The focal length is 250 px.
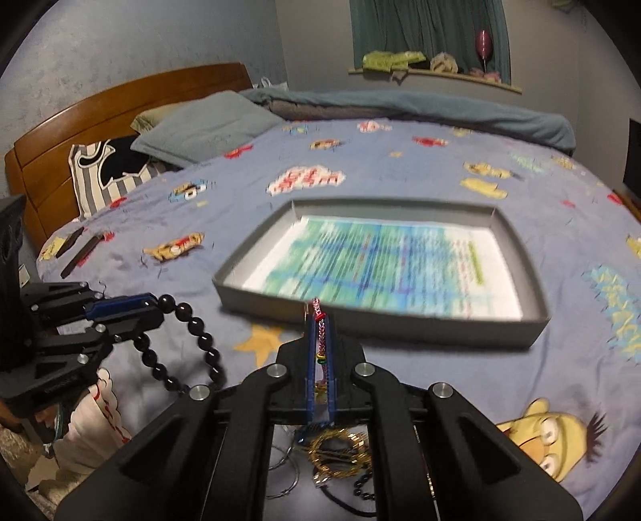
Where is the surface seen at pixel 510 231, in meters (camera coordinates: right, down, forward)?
(0.217, -0.035, 0.213)

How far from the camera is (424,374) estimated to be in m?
0.15

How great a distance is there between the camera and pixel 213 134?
82.8cm

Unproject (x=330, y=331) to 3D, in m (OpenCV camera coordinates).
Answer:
(0.006, 0.030, 0.105)

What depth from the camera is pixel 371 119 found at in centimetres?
101.2

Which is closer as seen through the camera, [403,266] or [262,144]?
[403,266]

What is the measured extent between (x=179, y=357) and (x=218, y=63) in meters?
1.86

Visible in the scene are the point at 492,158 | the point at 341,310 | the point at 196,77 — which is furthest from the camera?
the point at 196,77

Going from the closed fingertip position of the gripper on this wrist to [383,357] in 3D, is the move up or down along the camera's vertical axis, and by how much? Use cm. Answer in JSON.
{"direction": "down", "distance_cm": 3.5}

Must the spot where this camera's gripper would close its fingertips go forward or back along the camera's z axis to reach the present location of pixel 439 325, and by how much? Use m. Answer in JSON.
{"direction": "forward", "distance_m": 0.022}

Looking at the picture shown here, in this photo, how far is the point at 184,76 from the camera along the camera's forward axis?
1.01 metres

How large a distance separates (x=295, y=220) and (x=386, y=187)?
0.598 feet

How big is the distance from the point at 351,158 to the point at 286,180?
195mm

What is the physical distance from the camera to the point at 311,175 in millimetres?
507

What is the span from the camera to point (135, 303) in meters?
0.14

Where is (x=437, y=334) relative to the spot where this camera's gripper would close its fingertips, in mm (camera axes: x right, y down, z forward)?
(86, 15, 29)

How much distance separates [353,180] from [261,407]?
459mm

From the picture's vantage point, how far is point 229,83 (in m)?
1.32

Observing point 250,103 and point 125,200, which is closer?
point 125,200

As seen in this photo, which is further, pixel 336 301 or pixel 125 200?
pixel 125 200

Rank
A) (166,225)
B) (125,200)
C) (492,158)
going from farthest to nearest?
(125,200) > (492,158) > (166,225)

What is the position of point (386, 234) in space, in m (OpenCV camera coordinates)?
(0.087, -0.036, 0.303)

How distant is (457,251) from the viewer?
249 millimetres

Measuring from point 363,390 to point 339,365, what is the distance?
0.049 ft

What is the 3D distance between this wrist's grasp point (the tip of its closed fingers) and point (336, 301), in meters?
0.10

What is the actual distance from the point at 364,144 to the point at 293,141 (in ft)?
0.86

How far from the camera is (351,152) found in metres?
0.63
